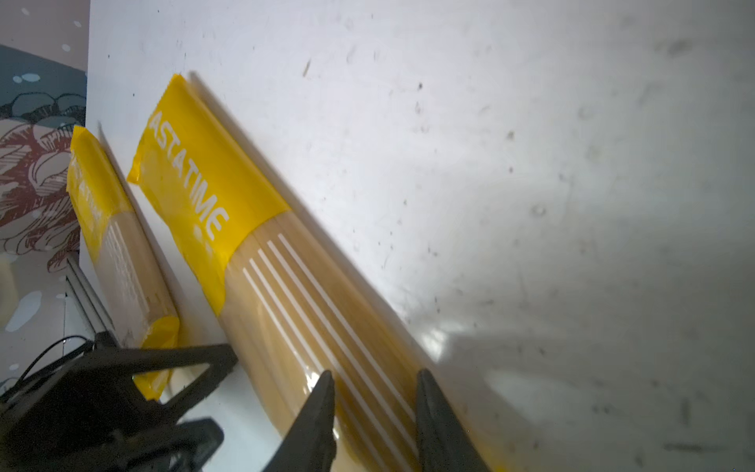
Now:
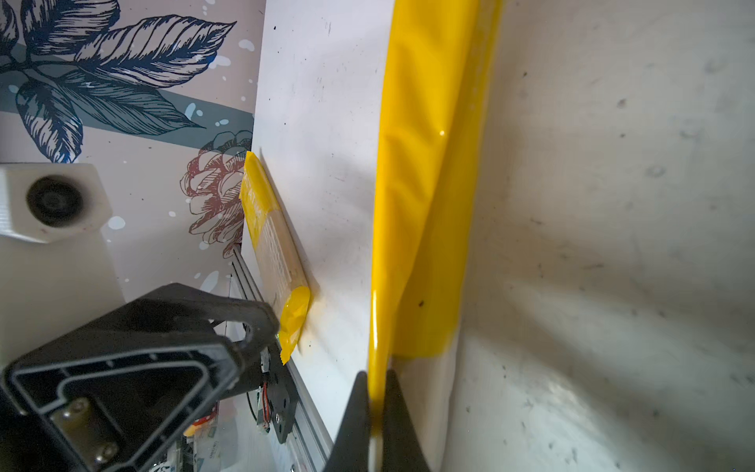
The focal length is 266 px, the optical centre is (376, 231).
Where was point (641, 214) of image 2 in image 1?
[526, 253]
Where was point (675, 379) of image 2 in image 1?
[551, 413]
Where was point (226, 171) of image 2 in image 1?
[43, 150]
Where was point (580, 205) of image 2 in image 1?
[473, 238]
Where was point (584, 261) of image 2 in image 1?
[477, 297]
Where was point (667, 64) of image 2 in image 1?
[548, 101]
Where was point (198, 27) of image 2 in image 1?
out of view
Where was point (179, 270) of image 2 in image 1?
out of view
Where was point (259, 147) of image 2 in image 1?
[97, 122]
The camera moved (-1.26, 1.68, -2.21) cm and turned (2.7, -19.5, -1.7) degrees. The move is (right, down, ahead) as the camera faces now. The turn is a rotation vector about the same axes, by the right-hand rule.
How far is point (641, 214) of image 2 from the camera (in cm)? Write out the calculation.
Same point in image 1: (526, 253)
Lens distortion: small
With the camera's turn undone = (526, 253) rotated by (-2.7, 19.5, 1.7) degrees = (682, 283)
Shift in y = 283 - 214 = 69 px
Pixels from centre = 283 - 231 = 52 px
Depth = (focal length · move down - pixels from centre · move ahead) / shift = (266 · 1.68 - 52 · (-2.21)) / 69 = (446.88 - (-114.92)) / 69 = 561.8 / 69 = 8.1 cm
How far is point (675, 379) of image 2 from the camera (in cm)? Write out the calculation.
Same point in image 1: (551, 413)
Lens distortion: small, but non-square pixels can throw off triangulation
Estimated depth ≈ 7.9 cm
